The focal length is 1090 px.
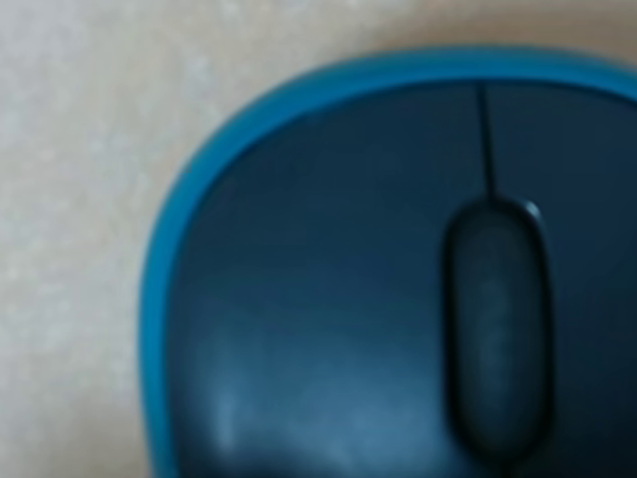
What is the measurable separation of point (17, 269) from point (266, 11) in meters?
0.05

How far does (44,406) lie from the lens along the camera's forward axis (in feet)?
0.55

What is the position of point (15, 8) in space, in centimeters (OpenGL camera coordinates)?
(-3.8, 2.9, -14.3)

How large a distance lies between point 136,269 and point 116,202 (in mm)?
10

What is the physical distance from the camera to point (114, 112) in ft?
0.49

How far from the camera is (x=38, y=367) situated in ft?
0.54

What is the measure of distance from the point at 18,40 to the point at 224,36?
2.6 centimetres

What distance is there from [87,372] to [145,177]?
3.2 centimetres

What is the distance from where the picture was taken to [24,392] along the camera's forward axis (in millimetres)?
165

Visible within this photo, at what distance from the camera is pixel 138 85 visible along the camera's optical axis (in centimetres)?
14.7

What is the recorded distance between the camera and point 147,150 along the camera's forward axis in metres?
0.15

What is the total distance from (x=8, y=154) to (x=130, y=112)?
1.7 centimetres

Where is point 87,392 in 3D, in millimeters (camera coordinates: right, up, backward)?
(-34, -23, -166)

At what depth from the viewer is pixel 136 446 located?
6.68 inches

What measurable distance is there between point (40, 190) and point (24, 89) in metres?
0.01

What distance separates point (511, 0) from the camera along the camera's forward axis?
0.14 metres

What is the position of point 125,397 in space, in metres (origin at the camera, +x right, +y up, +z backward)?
(-0.028, -0.024, -0.166)

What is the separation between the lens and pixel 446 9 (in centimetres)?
14.4
